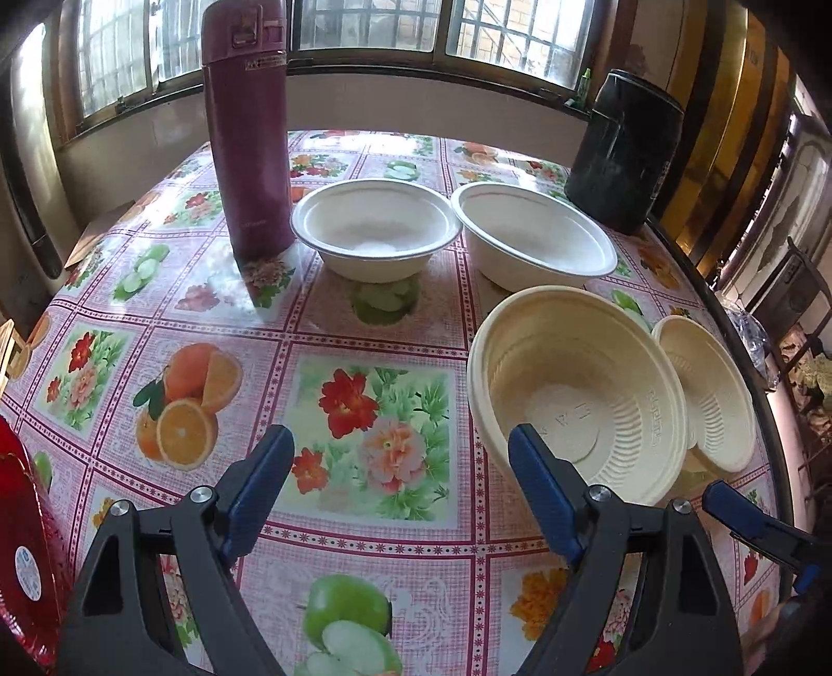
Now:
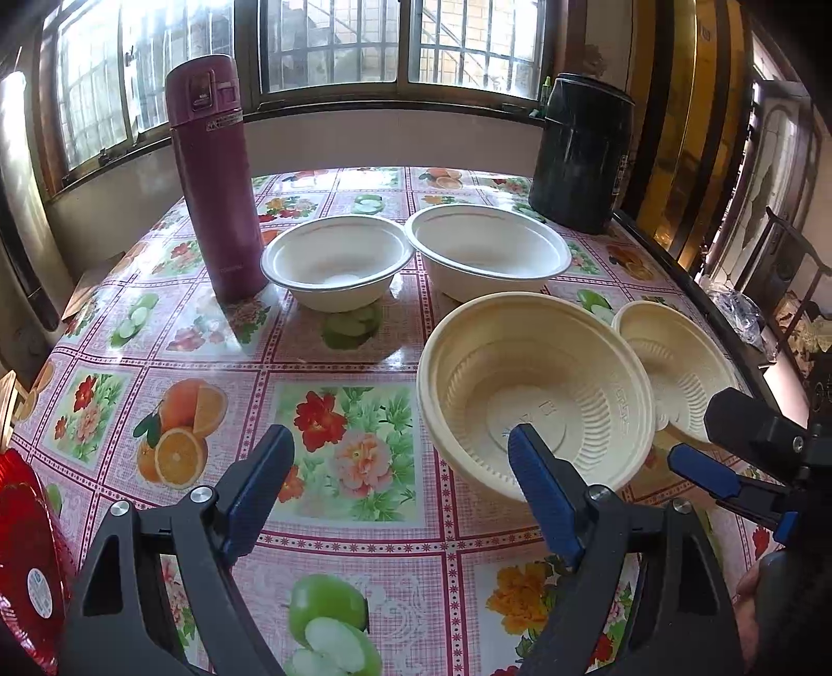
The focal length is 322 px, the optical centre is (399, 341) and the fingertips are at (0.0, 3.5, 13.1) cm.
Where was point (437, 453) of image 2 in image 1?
[474, 450]
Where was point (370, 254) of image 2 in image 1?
[411, 224]
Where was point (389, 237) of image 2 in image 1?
[432, 209]
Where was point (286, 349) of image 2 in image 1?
[311, 318]
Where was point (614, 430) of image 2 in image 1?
[645, 443]
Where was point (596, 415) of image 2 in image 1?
[628, 424]
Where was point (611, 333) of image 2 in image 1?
[652, 341]
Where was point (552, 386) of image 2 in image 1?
[588, 389]
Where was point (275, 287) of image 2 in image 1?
[302, 248]
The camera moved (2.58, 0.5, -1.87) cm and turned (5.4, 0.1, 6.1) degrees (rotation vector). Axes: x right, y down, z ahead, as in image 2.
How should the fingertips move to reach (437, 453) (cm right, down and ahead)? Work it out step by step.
Match in image 1: (474, 450)
Lens distortion: small
Corrected for the turn = (474, 450) rotated by (-5.4, -0.1, -6.1) degrees = (489, 476)
Parallax in x = 489 - 437 = 52 px
Pixels from centre = 489 - 399 = 90 px
Depth = (focal length · move right - pixels from centre · move ahead) / parallax = (322 · 2.58 - 90 · (-1.87)) / 52 = (830.76 - (-168.3)) / 52 = 999.06 / 52 = 19.2 cm
Right of the camera ≈ 2.4 cm
Down from the camera ≈ 7.1 cm
Offset = (right, down, depth) - fingertips = (2.4, 7.1, 19.2) - (0.0, 3.5, 13.1) = (2.4, 3.6, 6.1) cm
Between the fingers? no
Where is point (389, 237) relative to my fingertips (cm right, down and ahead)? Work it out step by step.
Match in image 1: (432, 209)
Lens distortion: too large to triangulate
Estimated depth ≈ 29.1 cm
Right of the camera ≈ -1.0 cm
Down from the camera ≈ -9.7 cm
Offset = (right, down, depth) - fingertips = (-1.0, -9.7, 29.1) - (0.0, 3.5, 13.1) = (-1.0, -13.2, 16.0) cm
Between the fingers? no
